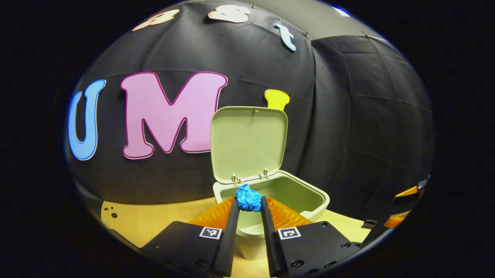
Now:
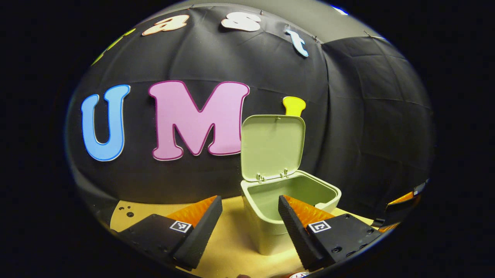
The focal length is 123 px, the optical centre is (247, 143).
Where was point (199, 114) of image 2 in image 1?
[170, 107]
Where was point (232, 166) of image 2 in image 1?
[207, 165]
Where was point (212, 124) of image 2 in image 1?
[184, 118]
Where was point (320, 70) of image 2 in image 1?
[307, 65]
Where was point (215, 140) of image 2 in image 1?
[187, 136]
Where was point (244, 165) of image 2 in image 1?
[216, 164]
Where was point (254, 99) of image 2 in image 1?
[233, 91]
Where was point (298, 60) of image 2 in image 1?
[285, 53]
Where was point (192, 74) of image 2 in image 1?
[167, 65]
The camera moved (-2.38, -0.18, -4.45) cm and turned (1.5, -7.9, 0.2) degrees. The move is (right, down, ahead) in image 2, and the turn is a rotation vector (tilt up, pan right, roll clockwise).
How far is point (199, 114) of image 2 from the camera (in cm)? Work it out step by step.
Match in image 1: (170, 107)
Lens distortion: too large to triangulate
Depth ≈ 36.3 cm
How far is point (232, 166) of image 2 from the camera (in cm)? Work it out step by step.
Match in image 1: (207, 165)
Lens distortion: small
Corrected for the turn = (207, 165) rotated by (-1.5, 7.9, -0.2) degrees = (225, 168)
Parallax in x = 225 - 232 = -7 px, too small to triangulate
Depth ≈ 48.5 cm
